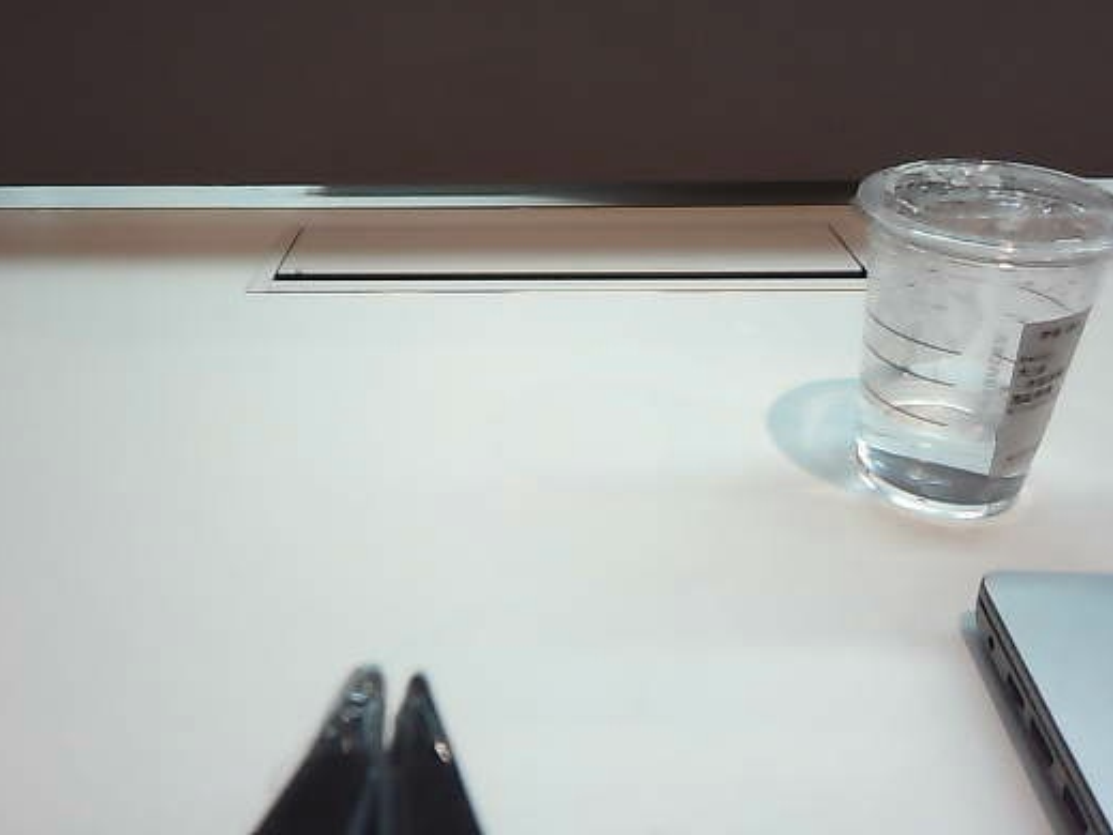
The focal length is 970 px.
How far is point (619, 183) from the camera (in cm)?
74.1
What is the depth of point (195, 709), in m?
0.32
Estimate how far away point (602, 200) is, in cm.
76.2
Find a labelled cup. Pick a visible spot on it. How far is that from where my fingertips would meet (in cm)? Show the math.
Where the fingertips would meet: pixel (391, 713), depth ≈ 9.5 cm
Labelled cup: pixel (985, 343), depth ≈ 36.2 cm
Ahead = object depth - fingertip depth = 36.2 - 9.5 = 26.7 cm
Right of the fingertips ≈ 19.4 cm
Down from the fingertips ≈ -3.1 cm
Straight-line distance = √(ahead² + right² + down²) = √(26.7² + 19.4² + (-3.1)²) = 33.1 cm
